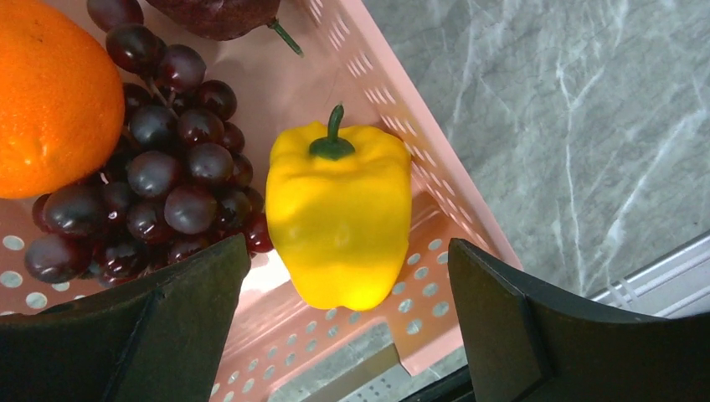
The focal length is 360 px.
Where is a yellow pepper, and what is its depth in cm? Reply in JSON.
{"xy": [339, 213], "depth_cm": 15.3}
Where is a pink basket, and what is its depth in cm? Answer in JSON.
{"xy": [419, 109], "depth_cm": 12.5}
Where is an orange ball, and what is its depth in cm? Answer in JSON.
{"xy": [50, 96], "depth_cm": 12.0}
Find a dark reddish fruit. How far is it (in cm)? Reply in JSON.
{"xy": [218, 17], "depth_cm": 14.6}
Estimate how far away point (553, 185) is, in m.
0.230
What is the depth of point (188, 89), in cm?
16.6
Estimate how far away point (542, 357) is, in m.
0.072
